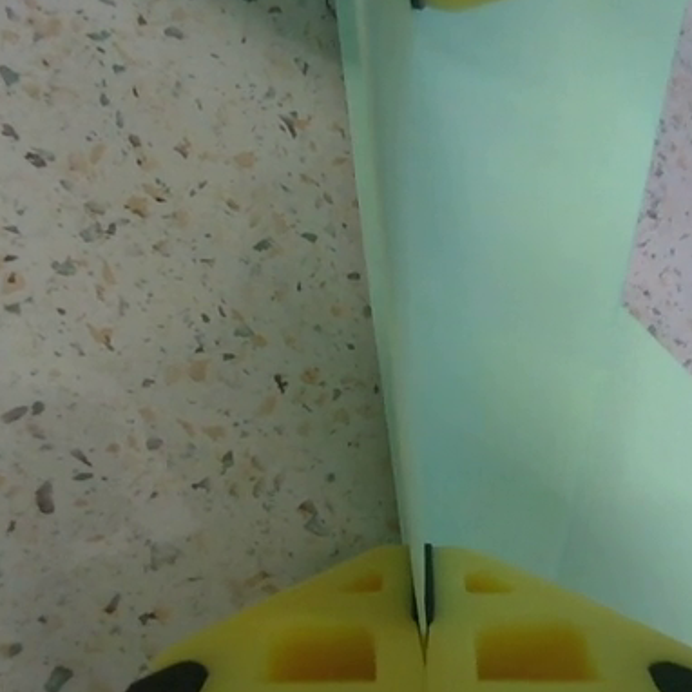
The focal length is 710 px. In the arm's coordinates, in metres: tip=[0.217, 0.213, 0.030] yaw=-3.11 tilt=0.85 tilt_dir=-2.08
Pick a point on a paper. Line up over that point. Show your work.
Paper: pixel (560, 451)
Spot straight below the gripper: (354, 573)
Gap right in the picture ≈ 0.043 m
Gap up in the picture ≈ 0.020 m
Picture right, in the arm's axes = (cos(yaw), sin(yaw)) = (cos(-3.11), sin(-3.11)) = (-1.000, -0.032)
Picture up, in the arm's axes = (-sin(yaw), cos(yaw)) = (0.032, -1.000)
Move = gap right × picture right + gap up × picture up = 0.043 × (-1.000, -0.032) + 0.020 × (0.032, -1.000) = (-0.042, -0.021) m
Target = tip + move = (0.217, 0.213) + (-0.042, -0.021) = (0.175, 0.192) m
Distance to move = √((-0.042)² + (-0.021)²) = 0.047 m
Lined up before the move (within 0.02 m)? 0.047 ≥ 0.02, so no
